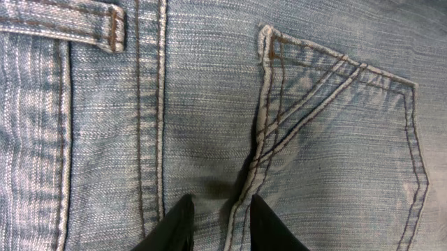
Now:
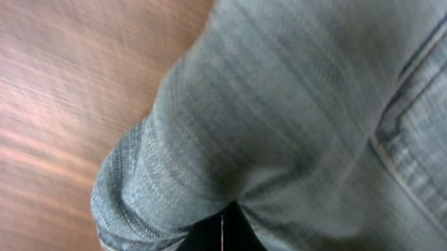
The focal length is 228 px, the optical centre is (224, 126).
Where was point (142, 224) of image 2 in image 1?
out of view
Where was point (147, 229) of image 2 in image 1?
out of view
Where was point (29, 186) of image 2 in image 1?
out of view
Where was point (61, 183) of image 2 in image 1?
out of view
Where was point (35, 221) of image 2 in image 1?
out of view
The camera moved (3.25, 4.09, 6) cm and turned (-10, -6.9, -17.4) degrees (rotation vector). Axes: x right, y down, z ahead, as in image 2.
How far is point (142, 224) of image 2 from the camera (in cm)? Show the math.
Same point in image 1: out of view, so can't triangulate
Estimated depth ≈ 9.3 cm
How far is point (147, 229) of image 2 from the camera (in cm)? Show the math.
Same point in image 1: out of view, so can't triangulate
Estimated depth ≈ 9.4 cm
